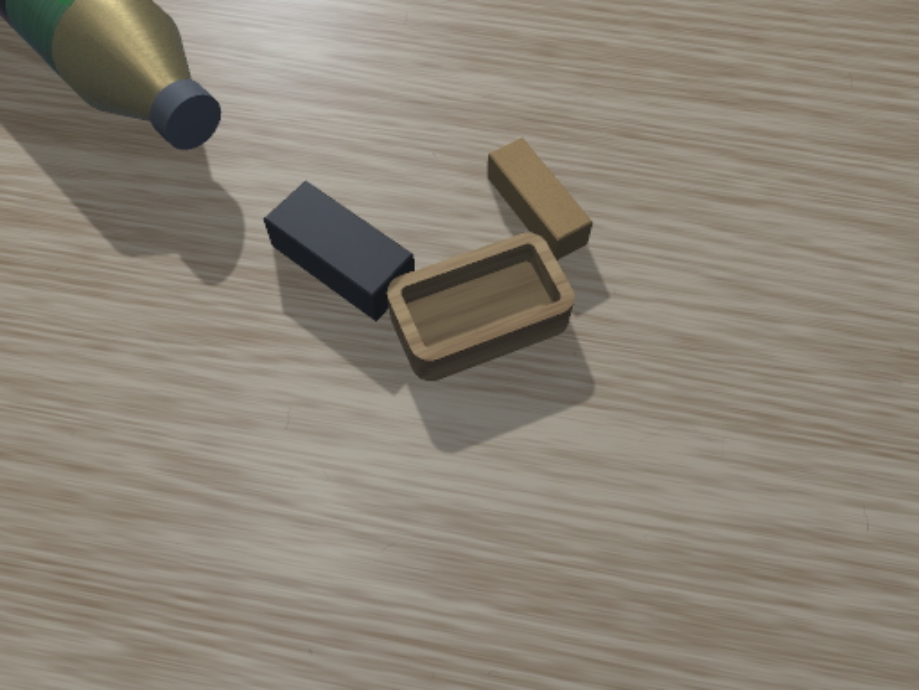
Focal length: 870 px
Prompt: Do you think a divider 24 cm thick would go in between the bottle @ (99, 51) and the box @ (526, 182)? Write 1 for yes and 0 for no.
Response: 0

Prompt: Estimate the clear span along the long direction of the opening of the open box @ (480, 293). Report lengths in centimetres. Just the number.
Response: 6

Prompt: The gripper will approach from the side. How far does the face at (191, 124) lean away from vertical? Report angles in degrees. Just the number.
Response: 0

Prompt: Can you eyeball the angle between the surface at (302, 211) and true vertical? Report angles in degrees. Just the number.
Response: 90

